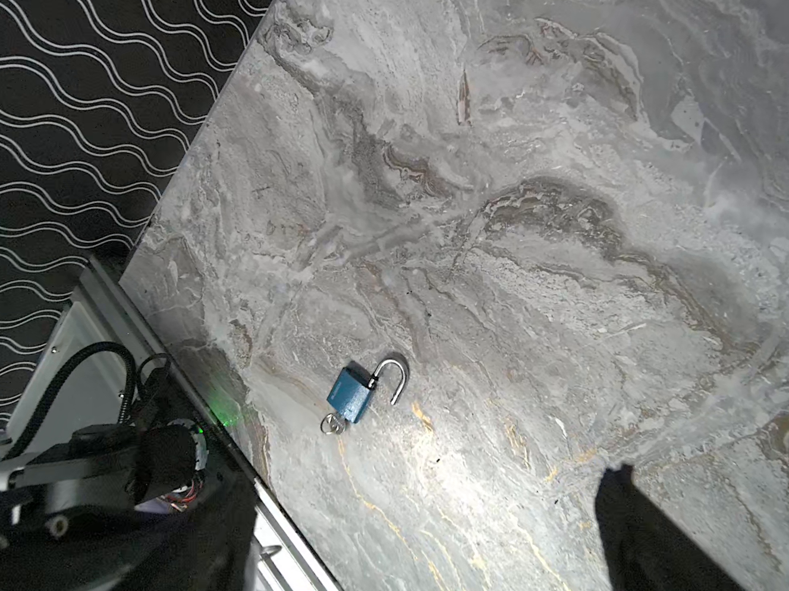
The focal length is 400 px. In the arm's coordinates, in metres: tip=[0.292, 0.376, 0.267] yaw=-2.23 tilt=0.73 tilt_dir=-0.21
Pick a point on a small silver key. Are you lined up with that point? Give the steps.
Small silver key: at (331, 422)
Where the gripper would land if it went straight down: (533, 388)
Gap right in the picture: about -0.195 m
Gap up in the picture: about -0.036 m
Picture right, in the arm's axes = (cos(yaw), sin(yaw)) = (cos(-2.23), sin(-2.23)) = (-0.612, -0.790)
Picture up, in the arm's axes = (-sin(yaw), cos(yaw)) = (0.790, -0.612)
Move = gap right * picture right + gap up * picture up = -0.195 * (-0.612, -0.790) + (-0.036) * (0.790, -0.612) = (0.091, 0.176) m
New position = tip + move = (0.292, 0.376) + (0.091, 0.176) = (0.383, 0.552) m
Distance to move = sqrt(0.091^2 + 0.176^2) = 0.198 m
Lined up (within 0.02 m)? 0.198 >= 0.02, so no
